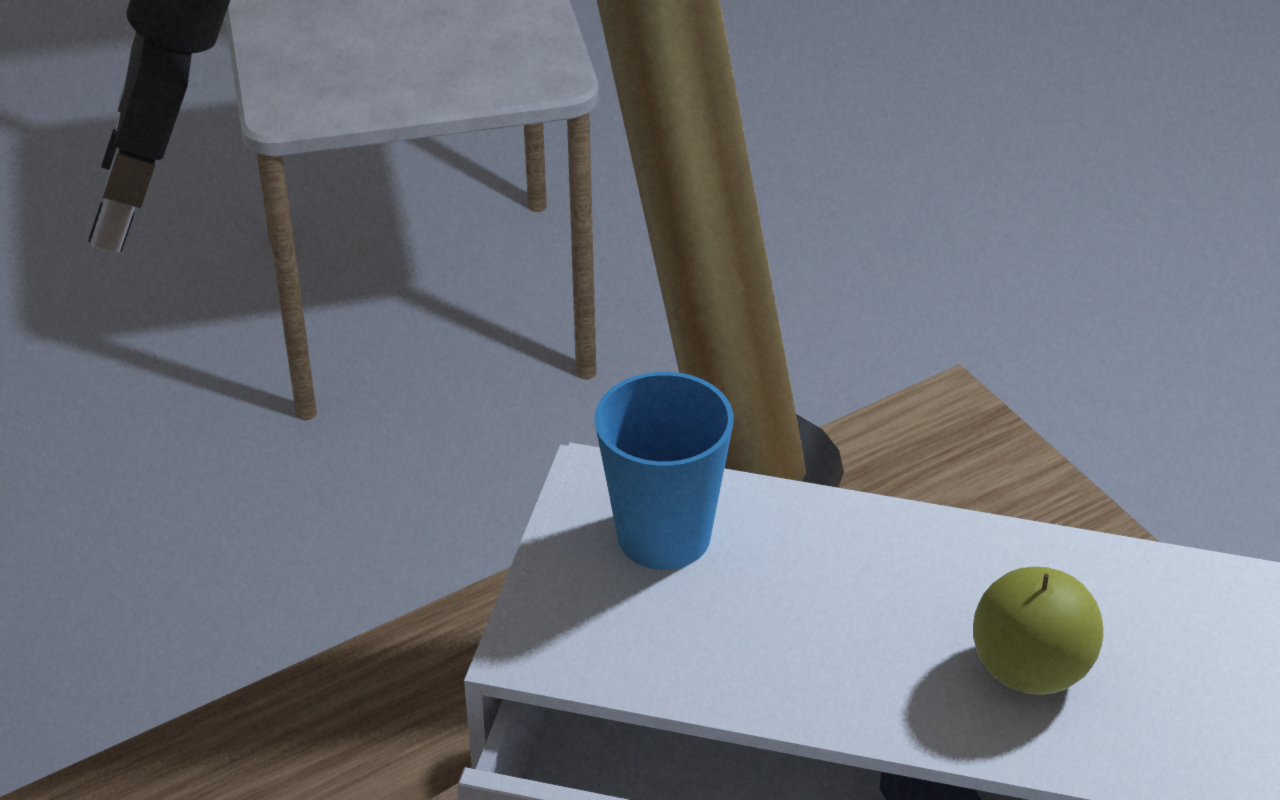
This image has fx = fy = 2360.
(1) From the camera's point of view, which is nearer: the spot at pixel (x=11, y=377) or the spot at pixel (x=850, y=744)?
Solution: the spot at pixel (x=850, y=744)
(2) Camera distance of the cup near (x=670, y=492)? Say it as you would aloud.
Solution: one hundred twenty-four centimetres
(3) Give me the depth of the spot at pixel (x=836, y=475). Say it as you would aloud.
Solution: one hundred eighty centimetres
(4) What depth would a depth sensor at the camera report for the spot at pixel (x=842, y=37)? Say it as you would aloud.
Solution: three hundred eighty centimetres
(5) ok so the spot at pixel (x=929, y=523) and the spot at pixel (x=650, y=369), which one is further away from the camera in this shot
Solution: the spot at pixel (x=650, y=369)
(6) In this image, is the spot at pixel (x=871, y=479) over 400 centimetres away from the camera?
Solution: no
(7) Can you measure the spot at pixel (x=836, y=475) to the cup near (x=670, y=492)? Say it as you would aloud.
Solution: fifty-eight centimetres
